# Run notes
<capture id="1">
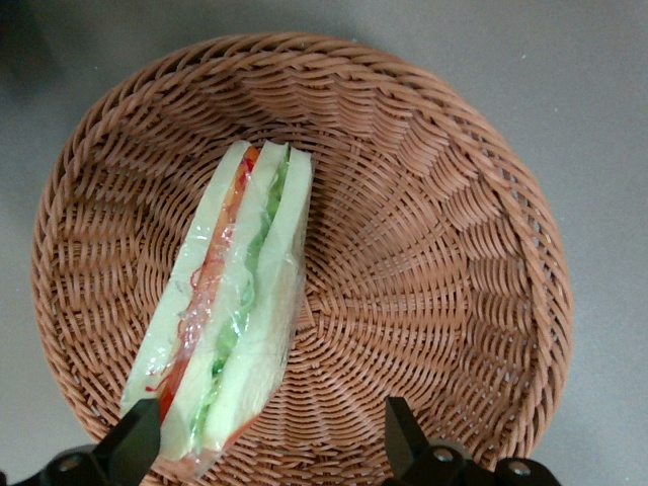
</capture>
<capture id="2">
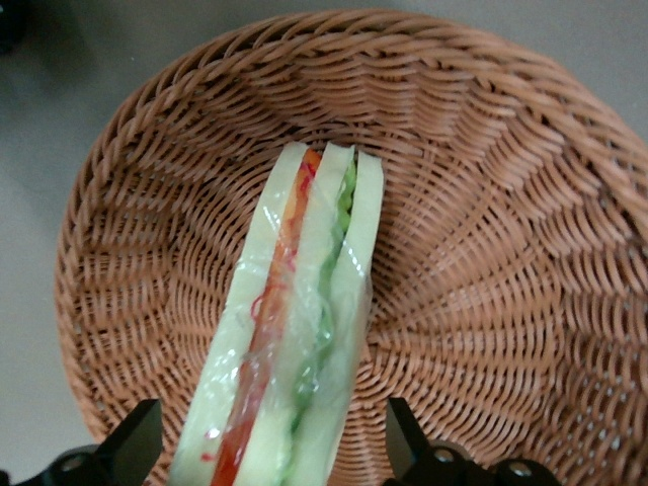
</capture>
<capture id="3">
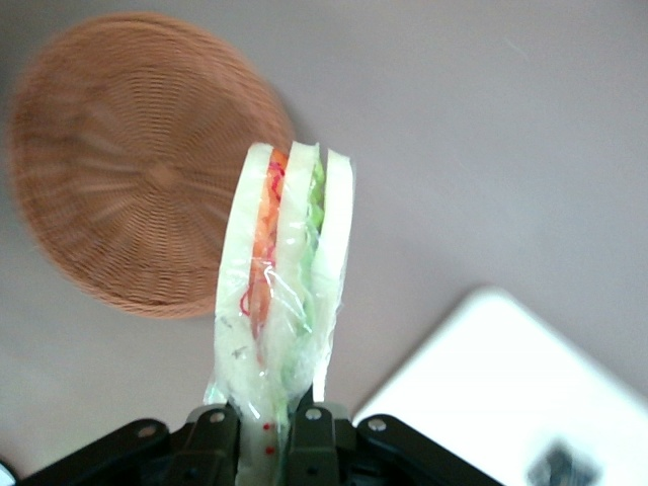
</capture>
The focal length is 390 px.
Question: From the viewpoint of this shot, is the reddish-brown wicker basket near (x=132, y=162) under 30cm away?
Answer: Nope

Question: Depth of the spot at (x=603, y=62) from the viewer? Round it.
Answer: It's roughly 38cm from the lens.

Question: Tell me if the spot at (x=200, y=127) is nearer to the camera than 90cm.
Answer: Yep

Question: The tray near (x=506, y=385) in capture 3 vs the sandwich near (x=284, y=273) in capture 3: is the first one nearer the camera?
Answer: Nope

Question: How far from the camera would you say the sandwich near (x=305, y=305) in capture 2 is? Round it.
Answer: Maybe 15cm.

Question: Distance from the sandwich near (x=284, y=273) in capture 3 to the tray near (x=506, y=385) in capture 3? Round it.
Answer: About 44cm apart.

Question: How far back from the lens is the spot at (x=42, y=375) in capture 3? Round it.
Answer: Roughly 51cm.

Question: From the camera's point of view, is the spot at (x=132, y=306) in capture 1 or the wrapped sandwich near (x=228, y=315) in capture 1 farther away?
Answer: It would be the spot at (x=132, y=306) in capture 1.

